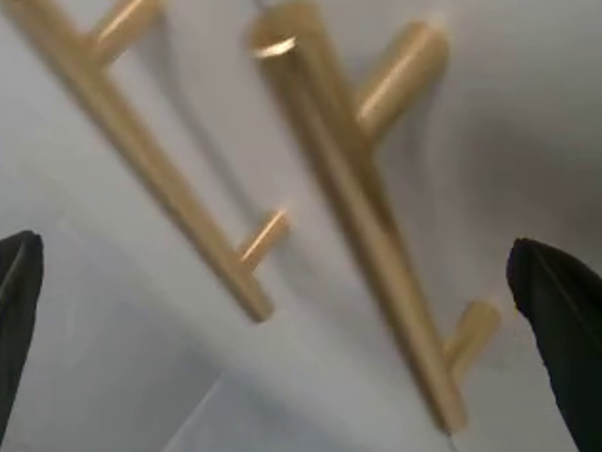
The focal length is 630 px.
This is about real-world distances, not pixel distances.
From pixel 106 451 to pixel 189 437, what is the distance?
12.4 centimetres

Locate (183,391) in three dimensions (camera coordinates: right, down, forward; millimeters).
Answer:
(-159, 225, 829)

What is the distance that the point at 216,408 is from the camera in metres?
0.855

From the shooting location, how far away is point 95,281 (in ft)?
2.155

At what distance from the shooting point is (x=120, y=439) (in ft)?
2.529

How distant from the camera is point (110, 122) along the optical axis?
0.167 m

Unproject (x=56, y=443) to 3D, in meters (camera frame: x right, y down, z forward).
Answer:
(-0.286, 0.254, 0.694)

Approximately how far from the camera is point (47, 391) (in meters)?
0.658

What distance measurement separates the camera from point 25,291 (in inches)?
4.35

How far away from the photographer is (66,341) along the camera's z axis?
0.656 metres

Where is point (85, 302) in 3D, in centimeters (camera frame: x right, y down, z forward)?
(-23.4, 8.3, 65.7)

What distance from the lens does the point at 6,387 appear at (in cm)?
9.9

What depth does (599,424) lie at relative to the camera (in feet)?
0.326
